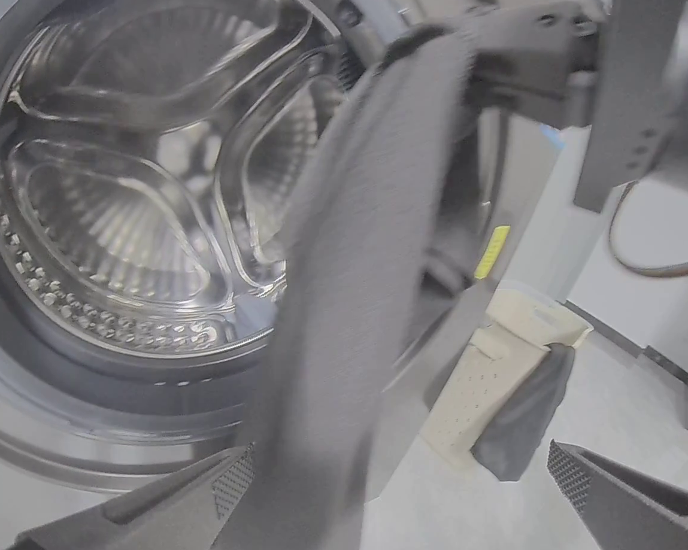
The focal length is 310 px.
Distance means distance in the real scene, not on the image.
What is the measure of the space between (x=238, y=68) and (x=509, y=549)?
917 millimetres

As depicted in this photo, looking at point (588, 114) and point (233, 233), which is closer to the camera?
point (588, 114)

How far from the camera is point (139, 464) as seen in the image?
0.673 ft

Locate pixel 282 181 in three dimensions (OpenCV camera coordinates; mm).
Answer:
(-97, -144, 474)

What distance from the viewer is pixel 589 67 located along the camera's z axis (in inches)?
2.35

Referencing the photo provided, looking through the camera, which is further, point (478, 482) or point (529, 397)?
point (478, 482)

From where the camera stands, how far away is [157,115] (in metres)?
0.347

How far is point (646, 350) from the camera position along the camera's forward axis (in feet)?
5.004

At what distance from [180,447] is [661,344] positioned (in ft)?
8.551

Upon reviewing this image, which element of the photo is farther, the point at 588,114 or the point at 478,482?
the point at 478,482

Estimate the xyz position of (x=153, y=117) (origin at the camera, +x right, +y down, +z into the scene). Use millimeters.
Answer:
(-244, -198, 345)

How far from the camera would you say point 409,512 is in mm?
474

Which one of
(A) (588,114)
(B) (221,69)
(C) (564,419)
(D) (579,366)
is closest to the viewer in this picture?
(A) (588,114)

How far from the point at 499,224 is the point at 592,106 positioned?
0.219 metres

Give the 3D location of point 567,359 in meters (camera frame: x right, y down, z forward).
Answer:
(0.390, 0.148, 0.445)

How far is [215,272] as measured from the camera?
0.491 m

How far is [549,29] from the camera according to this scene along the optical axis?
6.4cm

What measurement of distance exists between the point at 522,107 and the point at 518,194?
20.5cm

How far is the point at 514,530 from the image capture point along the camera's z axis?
17.65 inches

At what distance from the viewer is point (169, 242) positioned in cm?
43.3

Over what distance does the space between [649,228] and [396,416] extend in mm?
2294

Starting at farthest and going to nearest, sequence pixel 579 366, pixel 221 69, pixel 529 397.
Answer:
pixel 579 366, pixel 529 397, pixel 221 69

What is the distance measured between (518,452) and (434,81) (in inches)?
23.33
